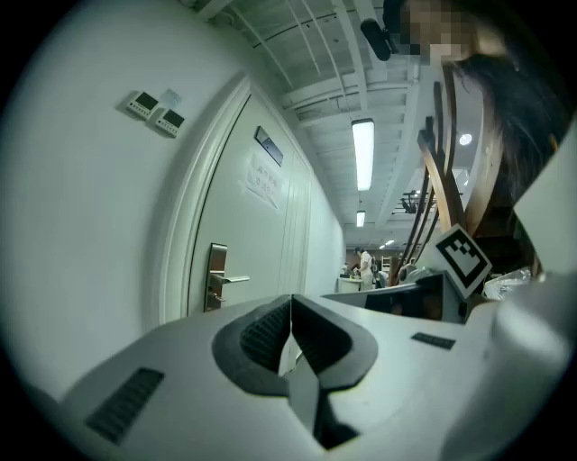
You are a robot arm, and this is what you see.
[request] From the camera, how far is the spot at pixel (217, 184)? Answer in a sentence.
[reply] It's 47.3 centimetres away.
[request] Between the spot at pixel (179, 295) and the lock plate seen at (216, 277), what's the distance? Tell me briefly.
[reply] Somewhere around 14.0 centimetres.
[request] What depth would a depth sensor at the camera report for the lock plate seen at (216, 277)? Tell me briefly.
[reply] About 44.3 centimetres.
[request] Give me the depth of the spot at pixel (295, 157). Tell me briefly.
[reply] Roughly 107.3 centimetres.
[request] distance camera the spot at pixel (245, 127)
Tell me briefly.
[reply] Depth: 57.8 centimetres.
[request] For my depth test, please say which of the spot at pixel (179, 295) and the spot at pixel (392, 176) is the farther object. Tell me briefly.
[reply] The spot at pixel (392, 176), by depth.
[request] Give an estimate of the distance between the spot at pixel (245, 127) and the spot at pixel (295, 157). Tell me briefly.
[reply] Just about 57.3 centimetres.
